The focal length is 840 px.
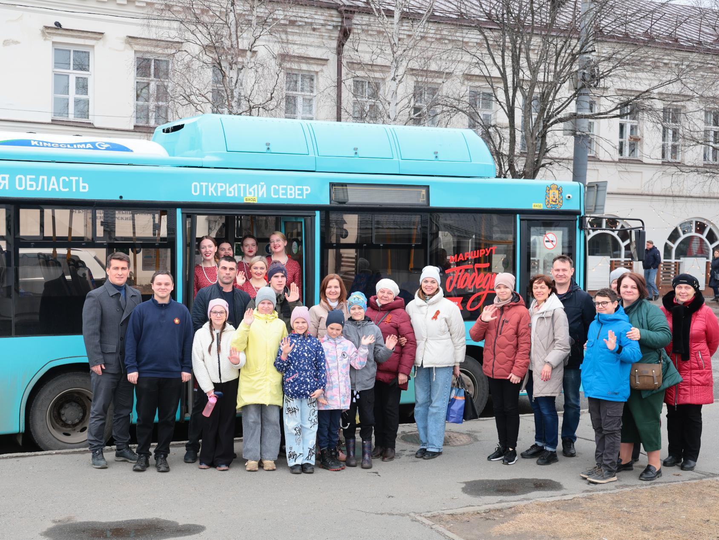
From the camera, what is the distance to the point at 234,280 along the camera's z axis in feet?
25.9

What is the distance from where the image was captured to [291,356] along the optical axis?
22.7 ft

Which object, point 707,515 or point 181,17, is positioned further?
point 181,17

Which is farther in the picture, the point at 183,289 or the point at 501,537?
the point at 183,289

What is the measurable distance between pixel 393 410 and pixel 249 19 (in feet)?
45.0

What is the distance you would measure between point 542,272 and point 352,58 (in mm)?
14005

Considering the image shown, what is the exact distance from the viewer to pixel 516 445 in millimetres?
8016

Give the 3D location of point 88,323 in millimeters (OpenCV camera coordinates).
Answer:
(-2217, 438, 6898)

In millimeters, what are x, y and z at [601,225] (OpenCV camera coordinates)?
(7163, -1306, 24953)

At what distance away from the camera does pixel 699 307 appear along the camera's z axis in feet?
23.3

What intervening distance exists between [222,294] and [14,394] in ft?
6.59

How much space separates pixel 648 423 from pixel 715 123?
20.3m

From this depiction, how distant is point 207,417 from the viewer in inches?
279

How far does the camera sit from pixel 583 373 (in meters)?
6.91

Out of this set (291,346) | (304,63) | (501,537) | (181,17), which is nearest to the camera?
(501,537)

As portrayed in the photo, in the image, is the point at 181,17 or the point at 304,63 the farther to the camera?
the point at 304,63

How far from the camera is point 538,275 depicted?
734 cm

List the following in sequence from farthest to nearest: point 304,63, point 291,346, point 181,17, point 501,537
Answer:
point 304,63
point 181,17
point 291,346
point 501,537

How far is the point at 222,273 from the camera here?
7359mm

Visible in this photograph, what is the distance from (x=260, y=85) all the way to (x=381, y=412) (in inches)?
537

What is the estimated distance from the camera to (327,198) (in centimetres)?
864

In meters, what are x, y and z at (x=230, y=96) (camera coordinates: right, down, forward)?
(-2.74, -3.67, 17.86)

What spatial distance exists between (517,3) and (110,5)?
33.5 ft
